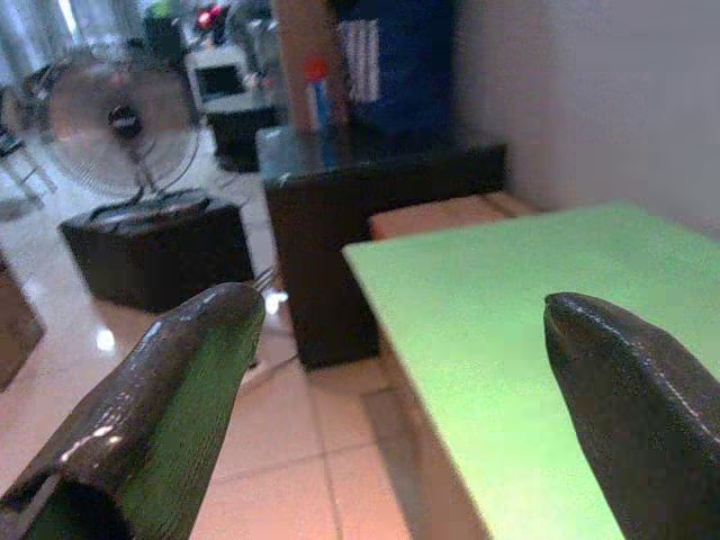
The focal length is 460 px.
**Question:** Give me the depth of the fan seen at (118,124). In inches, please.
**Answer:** 49in

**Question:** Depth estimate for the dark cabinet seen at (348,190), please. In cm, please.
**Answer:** 90cm

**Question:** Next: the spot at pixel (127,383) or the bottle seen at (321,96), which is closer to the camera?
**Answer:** the spot at pixel (127,383)

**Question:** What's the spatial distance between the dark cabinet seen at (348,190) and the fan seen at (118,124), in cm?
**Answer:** 76cm

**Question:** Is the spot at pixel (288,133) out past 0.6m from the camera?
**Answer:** yes

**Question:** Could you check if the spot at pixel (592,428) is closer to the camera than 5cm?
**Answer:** no

